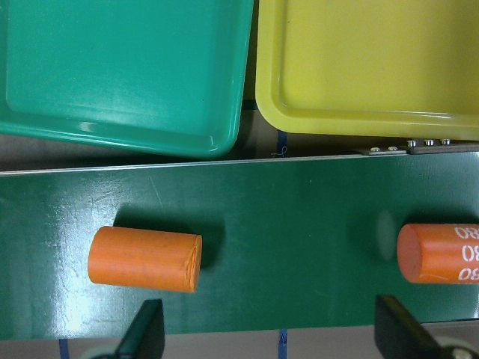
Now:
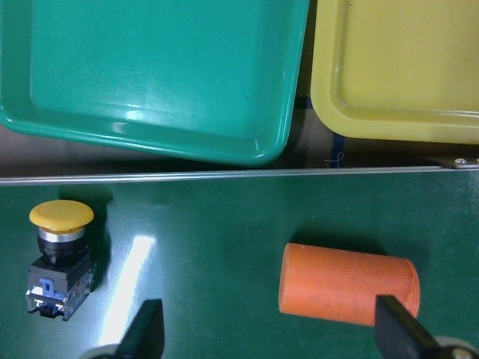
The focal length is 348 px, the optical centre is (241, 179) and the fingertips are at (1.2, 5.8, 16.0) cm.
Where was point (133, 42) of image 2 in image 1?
[102, 51]
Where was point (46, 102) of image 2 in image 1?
[21, 105]
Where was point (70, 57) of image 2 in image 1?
[44, 64]
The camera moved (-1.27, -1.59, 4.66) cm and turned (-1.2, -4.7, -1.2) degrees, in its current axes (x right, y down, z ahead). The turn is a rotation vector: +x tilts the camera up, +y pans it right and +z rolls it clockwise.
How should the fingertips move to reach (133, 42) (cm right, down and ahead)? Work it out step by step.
Match in image 1: (102, 51)
Lens distortion: small
With the camera's turn undone = (102, 51) rotated by (1.2, 4.7, 1.2) degrees = (136, 44)
Parallax in x = 136 - 133 = 3 px, too small to triangulate
Depth: about 29.2 cm
Right of the camera = (x - centre x) * depth / focal length = (133 - 241) * 29.2 / 348 = -9.1 cm
Down from the camera = (y - centre y) * depth / focal length = (42 - 179) * 29.2 / 348 = -11.5 cm
From the fingertips = (right, down, depth) - fingertips = (-9.1, -11.5, 29.2) - (1.2, 5.8, 16.0) = (-10.3, -17.3, 13.2) cm
Between the fingers? no
